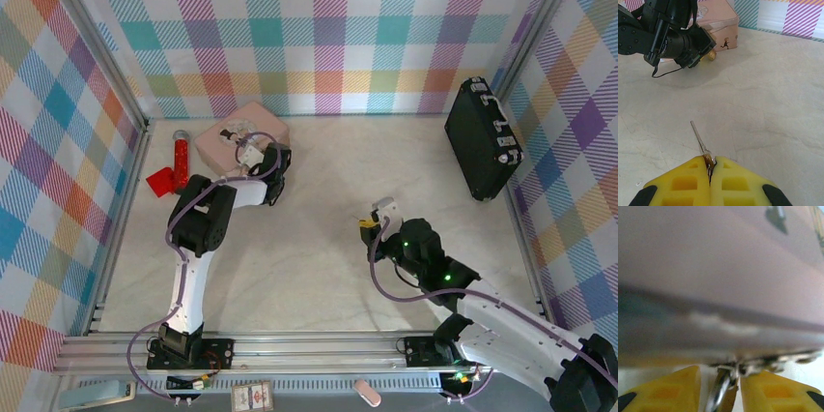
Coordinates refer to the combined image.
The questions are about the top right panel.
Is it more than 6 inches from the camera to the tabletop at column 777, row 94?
yes
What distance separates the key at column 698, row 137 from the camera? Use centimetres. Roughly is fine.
31 centimetres
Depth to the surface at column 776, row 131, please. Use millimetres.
309 millimetres
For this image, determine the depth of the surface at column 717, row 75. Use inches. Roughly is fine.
17 inches
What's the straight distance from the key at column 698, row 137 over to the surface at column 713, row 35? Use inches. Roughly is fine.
11 inches
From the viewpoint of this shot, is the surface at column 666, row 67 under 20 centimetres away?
no
